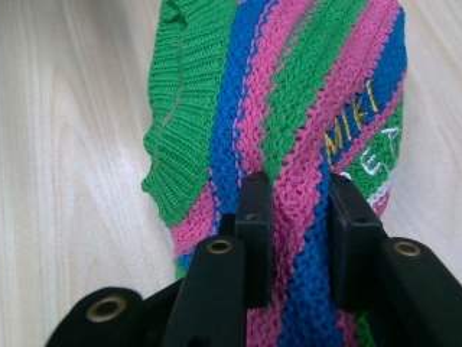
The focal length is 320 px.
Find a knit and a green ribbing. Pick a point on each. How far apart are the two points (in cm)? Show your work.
Knit: pixel (277, 73), depth: about 9.4 cm
Green ribbing: pixel (299, 80), depth: about 9.2 cm
Difference in the image plane: about 0.7 cm
Depth difference = 9.4 - 9.2 = 0.2 cm
Distance = sqrt(difference in the image plane^2 + depth difference^2) = sqrt(0.7^2 + 0.2^2) = 0.7 cm
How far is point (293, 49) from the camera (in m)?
0.095
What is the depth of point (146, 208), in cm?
16.0
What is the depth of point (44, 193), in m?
0.164
